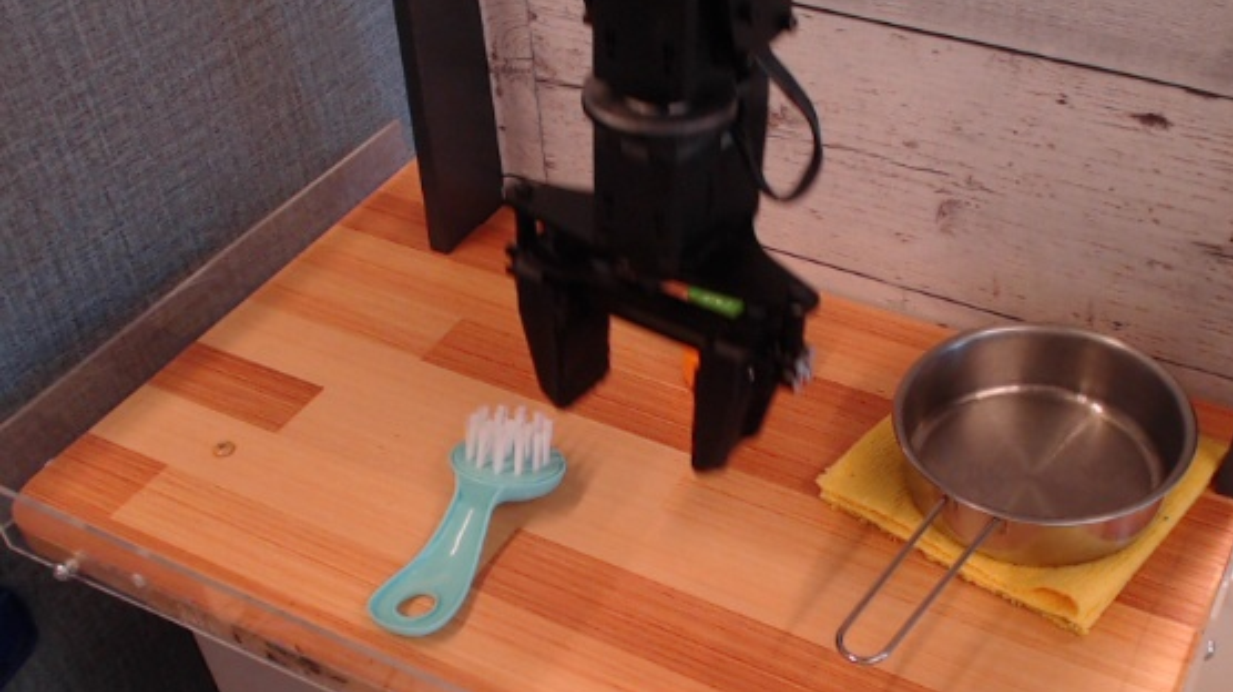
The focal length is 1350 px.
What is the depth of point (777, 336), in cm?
37.5
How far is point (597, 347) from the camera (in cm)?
42.8
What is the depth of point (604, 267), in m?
0.397
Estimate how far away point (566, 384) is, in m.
0.420
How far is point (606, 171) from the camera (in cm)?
35.6
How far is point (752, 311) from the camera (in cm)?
37.2
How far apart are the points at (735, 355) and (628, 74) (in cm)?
7.8
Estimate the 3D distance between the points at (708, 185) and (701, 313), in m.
0.039
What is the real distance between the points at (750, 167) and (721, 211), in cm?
1.6
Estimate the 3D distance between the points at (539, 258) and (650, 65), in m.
0.080
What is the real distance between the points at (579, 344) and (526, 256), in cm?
3.6
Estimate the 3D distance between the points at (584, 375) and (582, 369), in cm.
0.4
